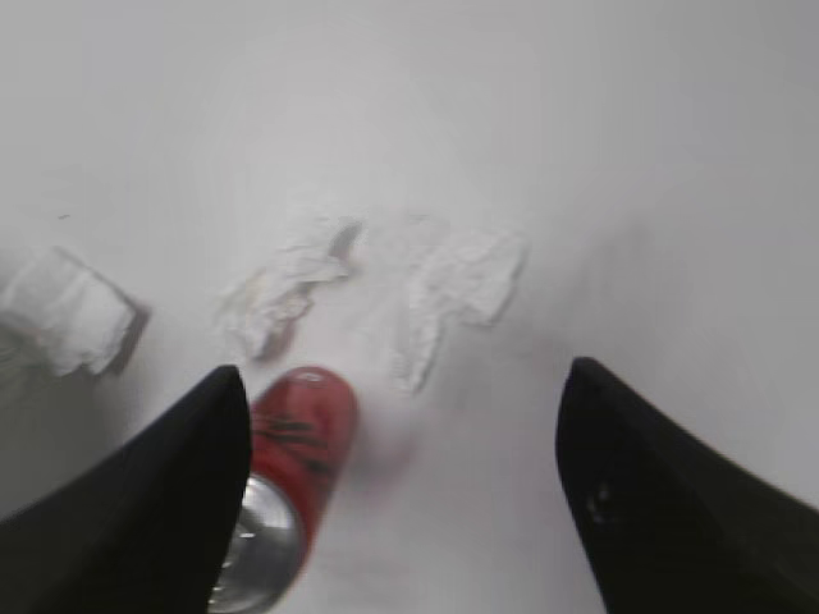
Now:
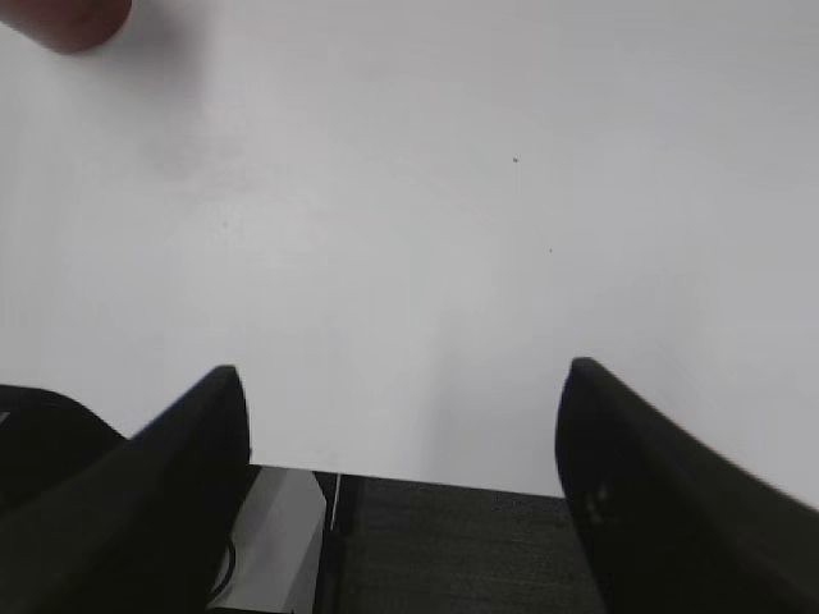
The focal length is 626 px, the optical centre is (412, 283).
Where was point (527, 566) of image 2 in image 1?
out of view
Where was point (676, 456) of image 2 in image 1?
on the gripper
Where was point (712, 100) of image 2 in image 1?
out of view
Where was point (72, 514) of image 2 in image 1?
on the gripper
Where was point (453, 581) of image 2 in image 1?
out of view
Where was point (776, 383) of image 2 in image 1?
out of view
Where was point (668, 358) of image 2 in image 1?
out of view
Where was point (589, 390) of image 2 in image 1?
on the gripper
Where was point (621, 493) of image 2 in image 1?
on the gripper
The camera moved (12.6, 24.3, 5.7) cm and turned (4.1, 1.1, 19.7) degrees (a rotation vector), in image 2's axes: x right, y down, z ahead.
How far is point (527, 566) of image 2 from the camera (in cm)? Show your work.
In image 1: out of view, so can't triangulate
Estimated depth ≈ 112.0 cm
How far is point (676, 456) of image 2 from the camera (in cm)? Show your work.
In image 1: it moves with the camera, so can't triangulate
Estimated depth ≈ 8.6 cm
